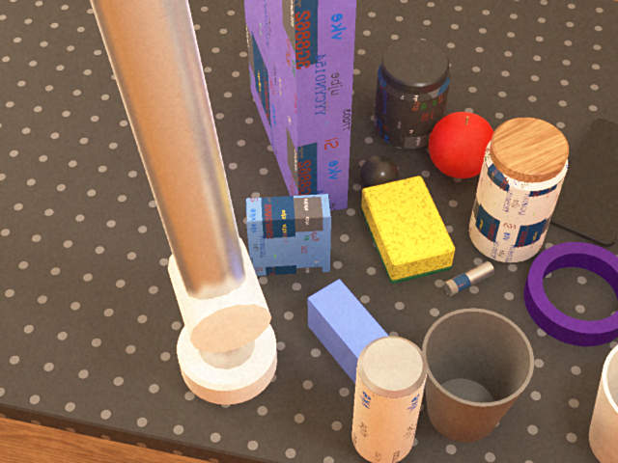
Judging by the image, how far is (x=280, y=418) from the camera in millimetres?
839

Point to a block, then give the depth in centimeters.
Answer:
(342, 325), 83.8 centimeters

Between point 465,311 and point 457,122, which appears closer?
point 465,311

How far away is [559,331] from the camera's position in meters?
0.873

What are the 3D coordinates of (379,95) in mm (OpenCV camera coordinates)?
(74, -141, 987)

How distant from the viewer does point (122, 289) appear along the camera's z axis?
920mm

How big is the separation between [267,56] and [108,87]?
9.90 inches

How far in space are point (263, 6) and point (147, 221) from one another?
0.250 meters

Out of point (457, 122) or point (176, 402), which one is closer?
point (176, 402)

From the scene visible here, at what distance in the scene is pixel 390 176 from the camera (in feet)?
3.153

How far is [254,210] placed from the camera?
863 mm

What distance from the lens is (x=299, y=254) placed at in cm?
90.3

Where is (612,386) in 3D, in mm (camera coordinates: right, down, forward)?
(256, 131, 804)

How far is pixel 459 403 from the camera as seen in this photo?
2.443 ft

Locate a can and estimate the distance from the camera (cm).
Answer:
[387, 398], 70.9 cm

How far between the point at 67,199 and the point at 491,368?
1.522 feet

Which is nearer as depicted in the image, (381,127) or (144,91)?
(144,91)

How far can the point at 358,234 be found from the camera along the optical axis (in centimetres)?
95.7

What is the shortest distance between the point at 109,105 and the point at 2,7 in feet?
0.740
